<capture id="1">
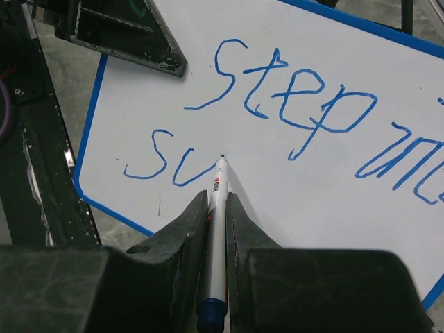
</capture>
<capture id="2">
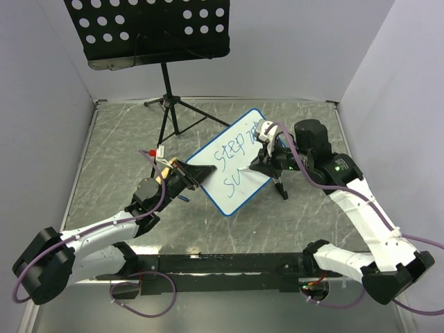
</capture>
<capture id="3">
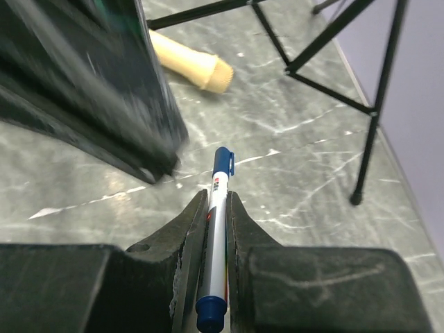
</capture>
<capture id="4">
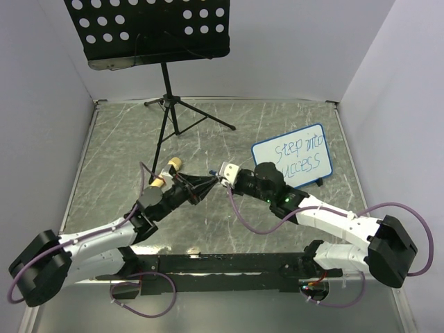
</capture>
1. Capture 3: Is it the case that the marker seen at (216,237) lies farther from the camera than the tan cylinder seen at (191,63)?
No.
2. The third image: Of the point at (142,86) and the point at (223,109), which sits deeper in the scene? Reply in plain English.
From the camera's viewpoint, the farther of the point at (142,86) and the point at (223,109) is the point at (223,109).
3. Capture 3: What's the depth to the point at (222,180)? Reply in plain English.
Seen from the camera, the point at (222,180) lies at a depth of 16.2cm.
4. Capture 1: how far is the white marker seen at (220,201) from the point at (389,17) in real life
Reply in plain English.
distance from the point at (389,17) to the white marker seen at (220,201) is roughly 58.5cm
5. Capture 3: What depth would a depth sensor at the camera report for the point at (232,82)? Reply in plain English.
The camera is separated from the point at (232,82) by 43.0cm.
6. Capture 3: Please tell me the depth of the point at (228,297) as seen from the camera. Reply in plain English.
The range from the camera to the point at (228,297) is 9.3cm.
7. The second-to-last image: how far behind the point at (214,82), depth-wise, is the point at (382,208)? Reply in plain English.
Relative to the camera, the point at (382,208) is deeper than the point at (214,82) by 12.7cm.
